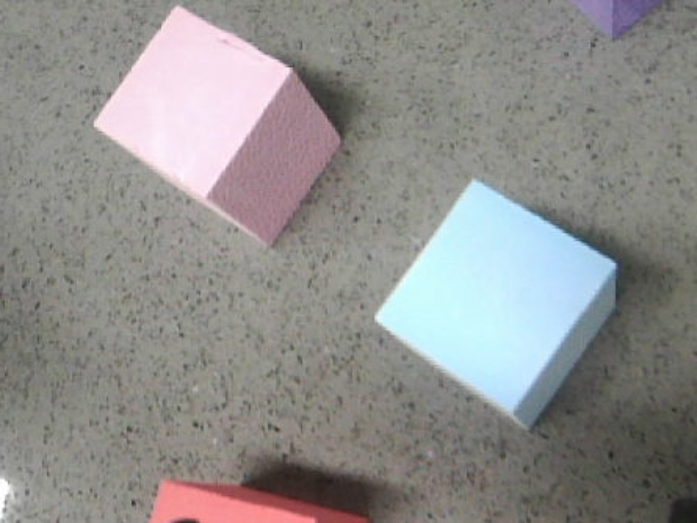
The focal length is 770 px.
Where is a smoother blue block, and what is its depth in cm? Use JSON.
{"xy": [505, 298], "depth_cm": 25.7}
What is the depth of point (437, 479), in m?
0.313
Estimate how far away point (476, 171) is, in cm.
33.5
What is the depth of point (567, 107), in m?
0.332
